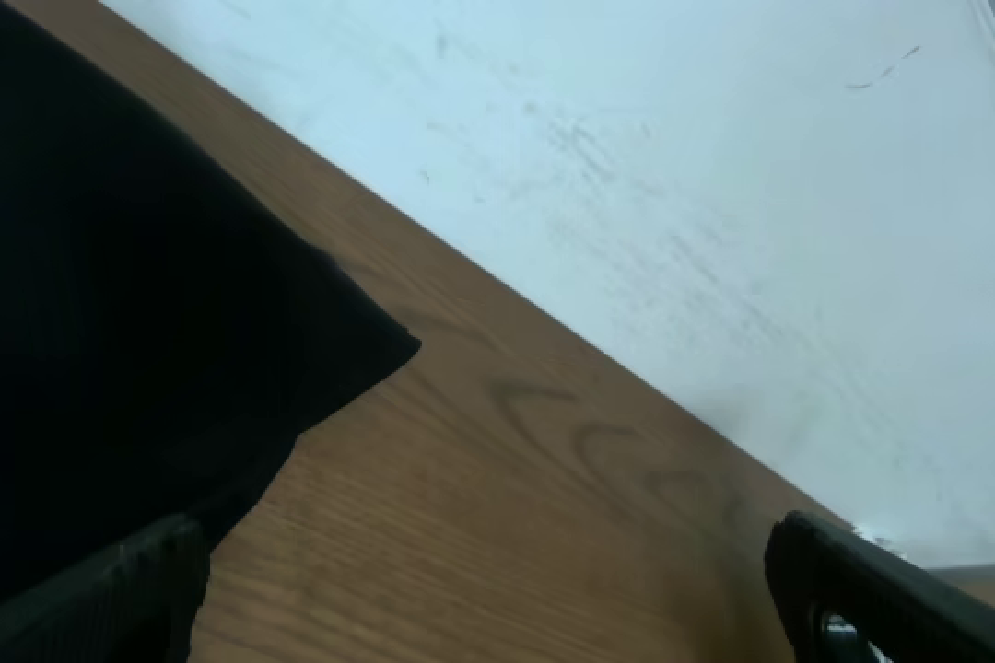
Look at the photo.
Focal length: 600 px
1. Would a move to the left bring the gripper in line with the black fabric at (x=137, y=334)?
yes
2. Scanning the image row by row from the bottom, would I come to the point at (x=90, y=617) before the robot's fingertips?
yes
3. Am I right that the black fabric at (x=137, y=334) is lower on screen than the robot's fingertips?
no
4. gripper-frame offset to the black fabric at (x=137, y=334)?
5.7 in to the left / 1.4 in down / 5.7 in forward
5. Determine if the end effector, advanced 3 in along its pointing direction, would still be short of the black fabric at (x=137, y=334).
yes
